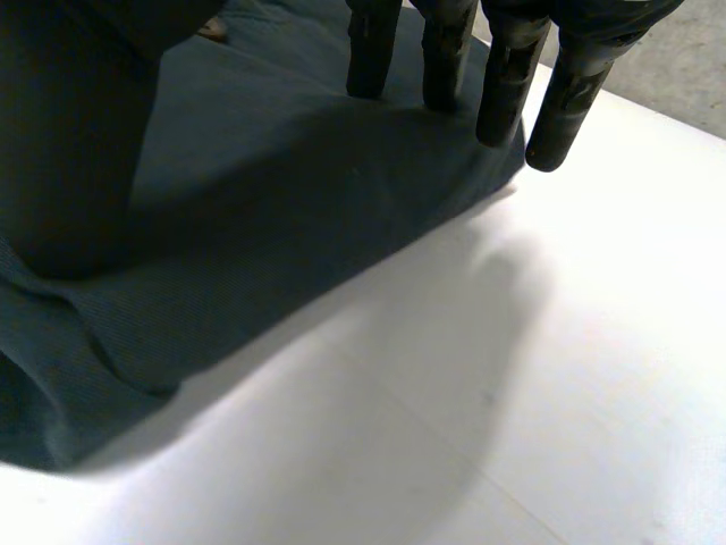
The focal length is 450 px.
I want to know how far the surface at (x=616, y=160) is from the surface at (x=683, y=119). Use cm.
17.5 centimeters.
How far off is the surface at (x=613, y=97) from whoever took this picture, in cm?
49.8 centimeters.
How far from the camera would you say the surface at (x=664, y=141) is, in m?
0.436 meters.
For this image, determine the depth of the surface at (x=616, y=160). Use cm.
39.4 centimeters.
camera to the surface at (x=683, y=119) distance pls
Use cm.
48.9 centimeters.
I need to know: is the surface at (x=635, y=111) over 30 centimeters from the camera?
Yes.
